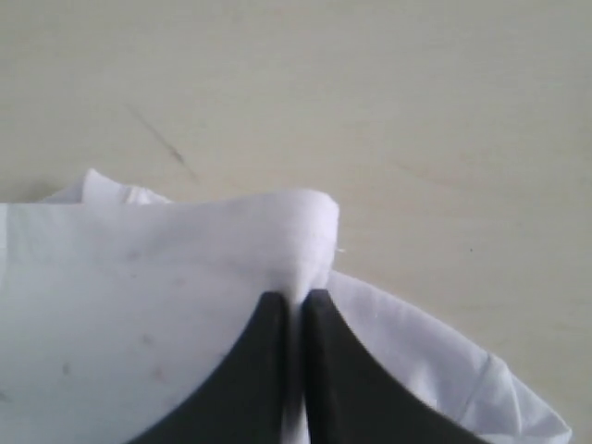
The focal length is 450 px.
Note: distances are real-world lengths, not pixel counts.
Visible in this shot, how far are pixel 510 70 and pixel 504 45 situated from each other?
0.010 metres

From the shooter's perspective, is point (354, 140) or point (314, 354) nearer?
point (314, 354)

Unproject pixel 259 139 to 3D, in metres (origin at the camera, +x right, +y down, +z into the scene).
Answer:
(-0.014, -0.026, 0.184)

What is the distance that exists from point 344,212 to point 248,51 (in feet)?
0.259

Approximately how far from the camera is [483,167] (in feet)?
0.556

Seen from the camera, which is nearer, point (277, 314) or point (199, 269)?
point (277, 314)

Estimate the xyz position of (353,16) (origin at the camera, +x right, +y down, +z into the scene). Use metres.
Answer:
(0.024, -0.076, 0.187)

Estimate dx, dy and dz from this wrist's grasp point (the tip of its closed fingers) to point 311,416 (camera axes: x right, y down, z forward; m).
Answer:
(0.002, 0.011, -0.024)

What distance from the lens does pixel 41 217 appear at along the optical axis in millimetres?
176

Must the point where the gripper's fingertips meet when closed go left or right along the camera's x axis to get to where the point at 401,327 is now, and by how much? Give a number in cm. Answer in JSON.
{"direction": "right", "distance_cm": 3.6}

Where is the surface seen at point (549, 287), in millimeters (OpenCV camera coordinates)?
(89, 29, 160)

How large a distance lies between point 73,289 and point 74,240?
19mm

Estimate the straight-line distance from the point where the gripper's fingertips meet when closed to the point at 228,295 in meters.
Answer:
0.050

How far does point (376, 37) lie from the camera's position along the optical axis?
0.184m

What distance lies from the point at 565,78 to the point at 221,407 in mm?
169

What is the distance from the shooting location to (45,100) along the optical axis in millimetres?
201

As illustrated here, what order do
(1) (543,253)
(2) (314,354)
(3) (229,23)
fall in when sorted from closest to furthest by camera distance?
(2) (314,354), (1) (543,253), (3) (229,23)

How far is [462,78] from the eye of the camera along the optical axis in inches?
6.94

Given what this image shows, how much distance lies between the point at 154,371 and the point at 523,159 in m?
0.154

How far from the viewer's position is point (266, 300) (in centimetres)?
11.0

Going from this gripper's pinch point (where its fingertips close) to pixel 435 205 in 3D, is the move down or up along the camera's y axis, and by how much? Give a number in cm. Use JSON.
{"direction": "up", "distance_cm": 3.3}

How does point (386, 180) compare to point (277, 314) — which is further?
point (386, 180)

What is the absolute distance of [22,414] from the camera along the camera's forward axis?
0.171 metres

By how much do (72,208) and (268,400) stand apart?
13.4cm

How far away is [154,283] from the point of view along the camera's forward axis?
0.559ft

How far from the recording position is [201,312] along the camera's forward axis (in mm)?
165

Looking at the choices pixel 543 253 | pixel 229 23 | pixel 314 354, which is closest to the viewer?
pixel 314 354
